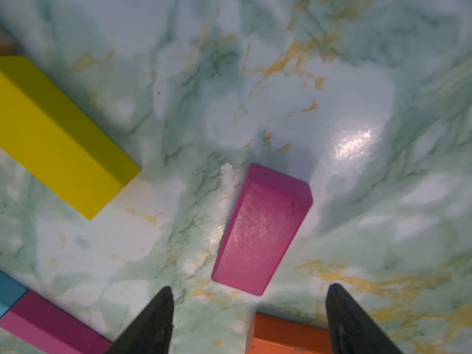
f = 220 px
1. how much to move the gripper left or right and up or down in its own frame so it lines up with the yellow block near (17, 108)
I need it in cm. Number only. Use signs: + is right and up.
[-8.4, 7.1]
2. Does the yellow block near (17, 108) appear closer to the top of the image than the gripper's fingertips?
yes
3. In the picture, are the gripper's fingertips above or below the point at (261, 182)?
below
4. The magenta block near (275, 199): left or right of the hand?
right
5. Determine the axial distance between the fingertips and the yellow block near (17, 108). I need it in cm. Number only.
2.0
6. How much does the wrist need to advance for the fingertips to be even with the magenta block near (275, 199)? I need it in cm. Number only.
1.3
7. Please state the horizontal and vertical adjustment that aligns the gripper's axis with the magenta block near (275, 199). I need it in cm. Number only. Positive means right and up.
[1.2, 3.8]
